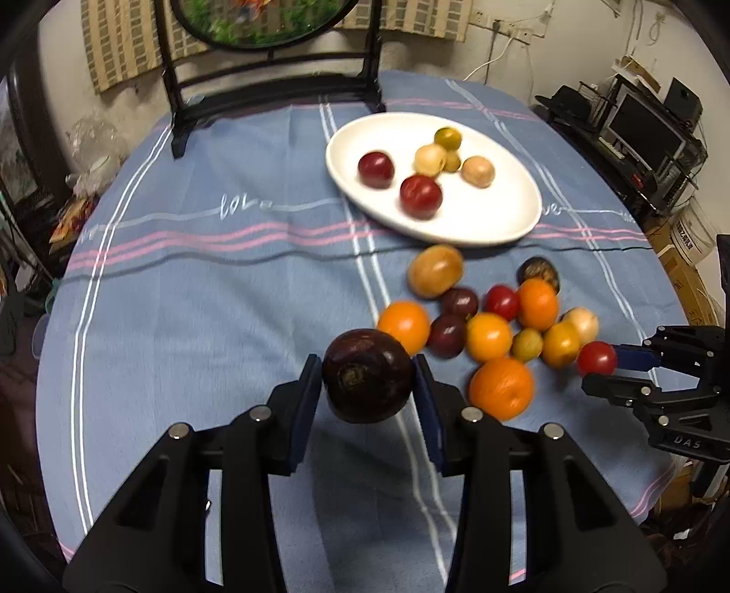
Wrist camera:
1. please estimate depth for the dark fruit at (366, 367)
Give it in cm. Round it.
11 centimetres.
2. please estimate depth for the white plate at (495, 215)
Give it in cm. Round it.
28 centimetres.
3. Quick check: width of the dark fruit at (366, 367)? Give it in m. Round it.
0.04 metres.
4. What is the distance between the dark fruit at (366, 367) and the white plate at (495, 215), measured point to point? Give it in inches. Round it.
10 inches.
